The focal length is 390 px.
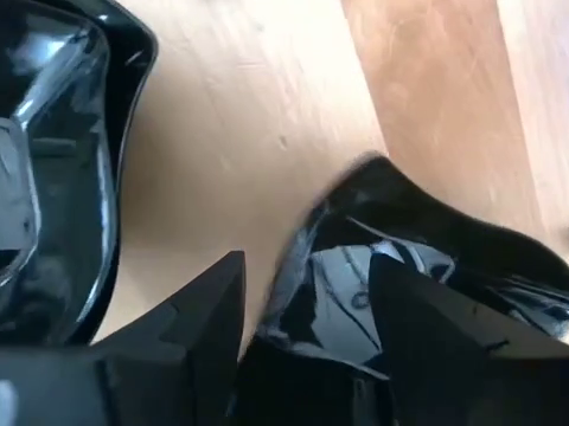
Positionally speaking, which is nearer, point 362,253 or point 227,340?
point 227,340

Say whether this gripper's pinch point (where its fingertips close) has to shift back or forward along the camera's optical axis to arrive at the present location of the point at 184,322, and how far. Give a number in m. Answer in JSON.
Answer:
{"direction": "back", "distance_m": 0.043}

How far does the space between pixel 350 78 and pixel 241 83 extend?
1.35 inches

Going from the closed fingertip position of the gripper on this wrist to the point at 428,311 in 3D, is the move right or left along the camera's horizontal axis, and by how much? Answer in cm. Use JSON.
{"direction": "right", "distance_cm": 2.0}

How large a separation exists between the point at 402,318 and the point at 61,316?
0.077 m

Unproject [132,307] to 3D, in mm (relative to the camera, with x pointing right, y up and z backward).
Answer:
(-52, -32, -129)

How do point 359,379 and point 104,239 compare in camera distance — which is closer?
point 104,239

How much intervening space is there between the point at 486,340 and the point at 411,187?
7.4cm

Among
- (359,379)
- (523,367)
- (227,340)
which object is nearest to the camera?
(523,367)

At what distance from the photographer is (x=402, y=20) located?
0.393 ft

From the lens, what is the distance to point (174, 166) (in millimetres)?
119

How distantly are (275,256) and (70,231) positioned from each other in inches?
2.63

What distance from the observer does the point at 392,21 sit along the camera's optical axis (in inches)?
4.70

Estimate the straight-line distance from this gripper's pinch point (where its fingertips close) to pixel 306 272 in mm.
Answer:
24

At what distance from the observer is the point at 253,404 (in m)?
0.138

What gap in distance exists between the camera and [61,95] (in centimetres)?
8.2

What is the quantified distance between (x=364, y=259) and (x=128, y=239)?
7.8 cm

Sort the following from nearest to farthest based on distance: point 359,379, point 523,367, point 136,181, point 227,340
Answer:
point 523,367 < point 227,340 < point 136,181 < point 359,379

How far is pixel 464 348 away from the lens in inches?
2.57

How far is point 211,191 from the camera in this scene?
4.86 inches

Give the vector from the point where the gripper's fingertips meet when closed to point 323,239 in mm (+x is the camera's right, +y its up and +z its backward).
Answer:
(5, 10, -21)

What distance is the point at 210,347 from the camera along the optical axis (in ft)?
0.224

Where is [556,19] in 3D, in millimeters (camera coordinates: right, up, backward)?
(89, 63, -128)

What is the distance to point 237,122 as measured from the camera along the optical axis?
0.119 m

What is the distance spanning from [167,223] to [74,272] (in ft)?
0.136

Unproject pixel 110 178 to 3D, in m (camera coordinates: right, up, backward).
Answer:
(-0.039, 0.008, -0.086)

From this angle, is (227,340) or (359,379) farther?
(359,379)
